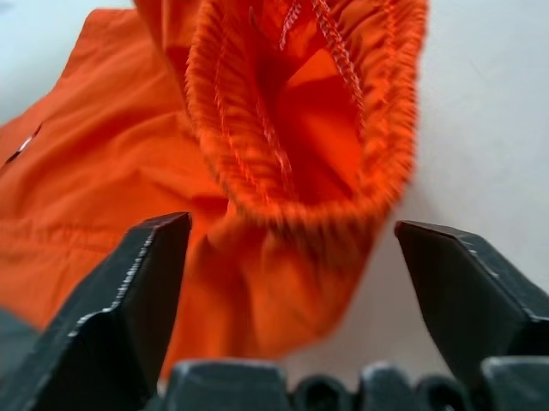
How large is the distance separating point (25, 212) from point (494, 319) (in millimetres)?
253

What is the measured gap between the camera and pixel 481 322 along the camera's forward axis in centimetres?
6.6

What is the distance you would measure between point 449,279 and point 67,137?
9.79 inches

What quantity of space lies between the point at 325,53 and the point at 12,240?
21.2 centimetres

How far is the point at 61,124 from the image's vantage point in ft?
0.798

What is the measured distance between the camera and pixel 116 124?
9.30 inches

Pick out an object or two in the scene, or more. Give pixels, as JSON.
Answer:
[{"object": "waistband", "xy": [300, 129]}]

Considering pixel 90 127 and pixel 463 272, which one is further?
pixel 90 127

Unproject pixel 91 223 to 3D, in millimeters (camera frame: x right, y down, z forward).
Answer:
(-106, 11, 199)

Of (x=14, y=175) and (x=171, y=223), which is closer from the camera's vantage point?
(x=171, y=223)

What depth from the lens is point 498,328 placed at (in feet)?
0.203

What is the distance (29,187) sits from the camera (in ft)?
0.730

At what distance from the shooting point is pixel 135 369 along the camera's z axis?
62 millimetres

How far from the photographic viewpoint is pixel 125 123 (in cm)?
23.6

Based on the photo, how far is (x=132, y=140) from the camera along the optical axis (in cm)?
22.7

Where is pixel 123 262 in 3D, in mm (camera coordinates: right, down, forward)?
(-29, 11, 66)

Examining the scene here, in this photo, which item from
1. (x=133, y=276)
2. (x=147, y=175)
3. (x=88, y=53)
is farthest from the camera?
(x=88, y=53)

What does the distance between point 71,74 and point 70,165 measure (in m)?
0.104
